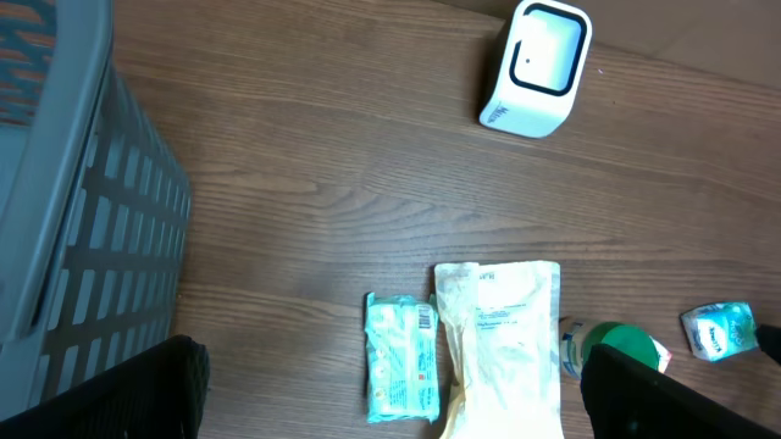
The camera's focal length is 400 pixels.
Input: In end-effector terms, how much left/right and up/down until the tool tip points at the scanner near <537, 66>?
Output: 152 millimetres right / 35 millimetres up
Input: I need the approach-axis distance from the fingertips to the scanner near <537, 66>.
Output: Roughly 372 millimetres
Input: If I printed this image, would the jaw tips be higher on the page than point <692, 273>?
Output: No
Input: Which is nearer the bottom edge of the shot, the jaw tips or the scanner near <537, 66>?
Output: The jaw tips
